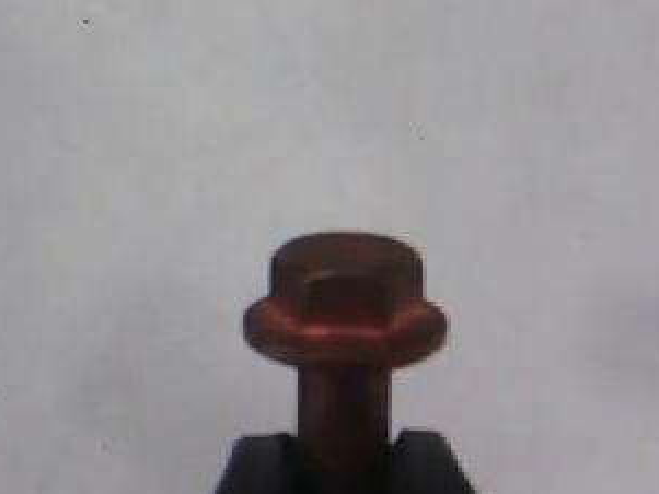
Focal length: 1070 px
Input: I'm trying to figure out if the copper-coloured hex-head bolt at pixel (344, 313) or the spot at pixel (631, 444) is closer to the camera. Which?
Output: The copper-coloured hex-head bolt at pixel (344, 313) is nearer.
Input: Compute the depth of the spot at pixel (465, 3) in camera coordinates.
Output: 0.283 meters, roughly.
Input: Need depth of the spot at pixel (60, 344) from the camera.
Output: Roughly 0.297 meters.
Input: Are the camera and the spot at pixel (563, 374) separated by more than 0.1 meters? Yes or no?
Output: yes
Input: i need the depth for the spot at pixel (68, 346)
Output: The depth is 0.297 meters.
